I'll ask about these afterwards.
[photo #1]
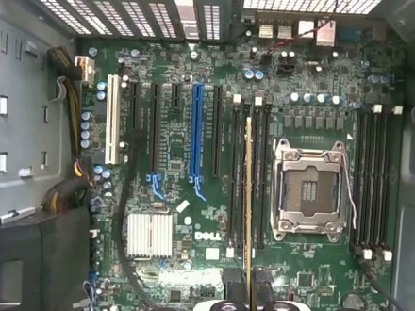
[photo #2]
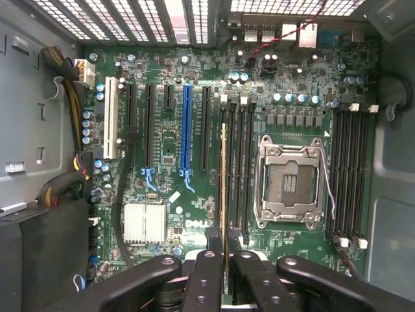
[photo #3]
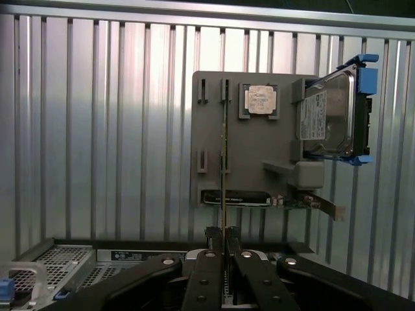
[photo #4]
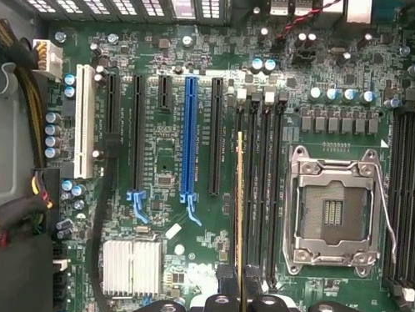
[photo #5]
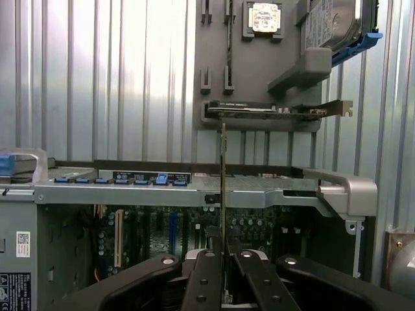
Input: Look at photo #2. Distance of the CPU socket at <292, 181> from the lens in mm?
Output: Around 279 mm.
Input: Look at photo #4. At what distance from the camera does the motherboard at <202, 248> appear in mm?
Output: Around 260 mm.
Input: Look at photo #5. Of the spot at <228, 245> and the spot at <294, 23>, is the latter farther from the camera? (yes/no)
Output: Yes.
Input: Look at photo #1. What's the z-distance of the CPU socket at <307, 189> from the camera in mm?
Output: Around 366 mm.
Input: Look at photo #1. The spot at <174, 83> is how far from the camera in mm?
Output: Around 369 mm.
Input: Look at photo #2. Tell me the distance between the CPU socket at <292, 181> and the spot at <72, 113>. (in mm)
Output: Around 246 mm.
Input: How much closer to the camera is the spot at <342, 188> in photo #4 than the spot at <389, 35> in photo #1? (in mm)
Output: 102 mm.
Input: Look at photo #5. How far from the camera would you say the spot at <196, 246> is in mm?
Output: Around 401 mm.
